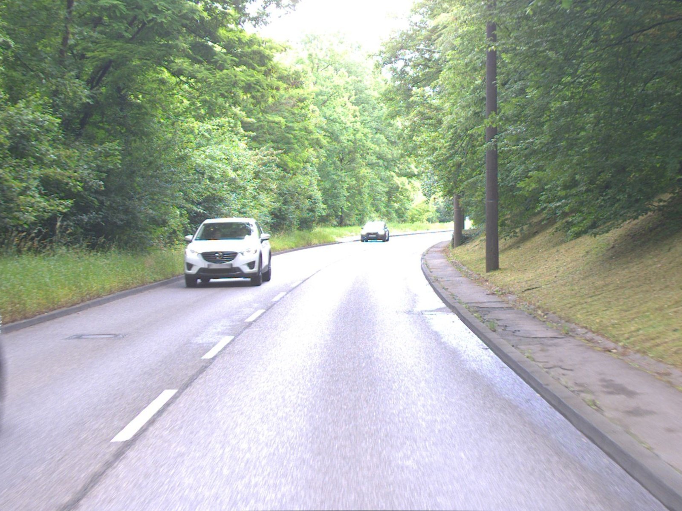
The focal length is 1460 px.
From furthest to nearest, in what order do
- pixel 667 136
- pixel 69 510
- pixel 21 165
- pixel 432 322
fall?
pixel 667 136, pixel 21 165, pixel 432 322, pixel 69 510

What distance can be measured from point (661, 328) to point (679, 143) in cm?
978

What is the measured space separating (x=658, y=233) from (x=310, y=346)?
1247cm

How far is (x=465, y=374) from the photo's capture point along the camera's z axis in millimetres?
14757

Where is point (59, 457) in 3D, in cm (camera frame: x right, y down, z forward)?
(-181, 130, 943)

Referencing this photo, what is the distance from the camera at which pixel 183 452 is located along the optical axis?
32.1ft

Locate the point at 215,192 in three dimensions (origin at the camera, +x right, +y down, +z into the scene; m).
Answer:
(-4.70, -2.37, 55.06)

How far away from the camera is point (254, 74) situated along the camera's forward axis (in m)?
37.2

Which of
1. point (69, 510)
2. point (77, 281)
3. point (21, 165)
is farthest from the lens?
point (21, 165)

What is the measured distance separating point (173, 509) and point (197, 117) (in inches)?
1793

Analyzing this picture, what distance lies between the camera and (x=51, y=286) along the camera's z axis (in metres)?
23.7

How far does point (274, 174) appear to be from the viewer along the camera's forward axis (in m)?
64.1

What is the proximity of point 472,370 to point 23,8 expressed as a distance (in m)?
22.9

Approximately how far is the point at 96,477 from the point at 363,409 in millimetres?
3714

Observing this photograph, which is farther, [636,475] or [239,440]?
[239,440]

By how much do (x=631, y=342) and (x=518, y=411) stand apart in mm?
4346

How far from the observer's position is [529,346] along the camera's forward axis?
55.2 ft

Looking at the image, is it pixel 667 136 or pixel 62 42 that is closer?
pixel 667 136

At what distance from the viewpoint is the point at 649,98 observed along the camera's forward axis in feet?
98.3

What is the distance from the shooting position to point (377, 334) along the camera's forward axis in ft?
65.6

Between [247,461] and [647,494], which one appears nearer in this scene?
[647,494]

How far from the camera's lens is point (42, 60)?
1297 inches

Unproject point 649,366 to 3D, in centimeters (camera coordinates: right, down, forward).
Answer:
(292, 105, 1380)
